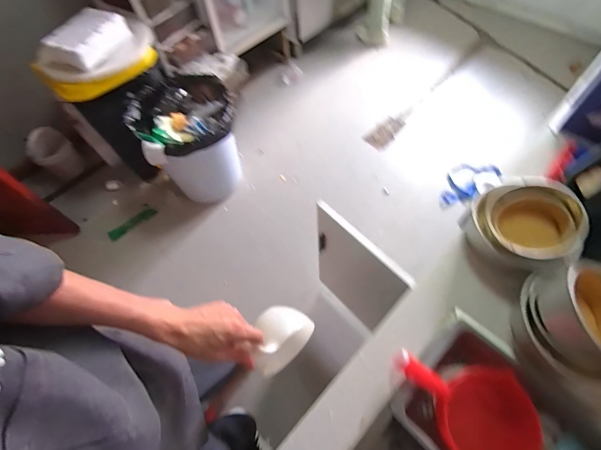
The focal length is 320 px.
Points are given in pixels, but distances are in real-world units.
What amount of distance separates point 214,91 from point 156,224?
0.809 meters

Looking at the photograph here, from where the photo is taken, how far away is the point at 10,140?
1.795m

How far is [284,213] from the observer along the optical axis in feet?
6.137

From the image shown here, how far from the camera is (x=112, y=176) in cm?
191.1

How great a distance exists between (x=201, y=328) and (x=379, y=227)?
1430 millimetres

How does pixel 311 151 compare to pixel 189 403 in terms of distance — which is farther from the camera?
pixel 311 151

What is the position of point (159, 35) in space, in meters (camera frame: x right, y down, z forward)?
(-0.741, -0.993, 1.660)

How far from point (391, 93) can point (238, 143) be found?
1.080 metres

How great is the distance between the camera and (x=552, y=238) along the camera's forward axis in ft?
2.126

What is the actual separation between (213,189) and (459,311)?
1534 mm

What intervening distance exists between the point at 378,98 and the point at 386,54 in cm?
45.4

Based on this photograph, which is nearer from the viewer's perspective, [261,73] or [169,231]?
[169,231]

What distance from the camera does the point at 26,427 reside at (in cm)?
21.0

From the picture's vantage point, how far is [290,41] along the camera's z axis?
2.301 metres

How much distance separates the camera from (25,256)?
29.5 cm

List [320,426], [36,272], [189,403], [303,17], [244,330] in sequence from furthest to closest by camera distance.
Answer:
[303,17]
[320,426]
[189,403]
[244,330]
[36,272]

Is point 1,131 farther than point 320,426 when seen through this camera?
Yes

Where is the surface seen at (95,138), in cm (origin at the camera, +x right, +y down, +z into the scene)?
(-137.1, -58.2, 211.4)

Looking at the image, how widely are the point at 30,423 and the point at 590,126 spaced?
120.6cm

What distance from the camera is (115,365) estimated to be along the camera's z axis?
0.385m

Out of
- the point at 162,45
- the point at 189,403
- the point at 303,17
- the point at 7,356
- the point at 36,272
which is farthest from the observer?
the point at 303,17

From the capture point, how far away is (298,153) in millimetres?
1987

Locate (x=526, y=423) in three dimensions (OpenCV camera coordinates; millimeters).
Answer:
(421, 369, 588)
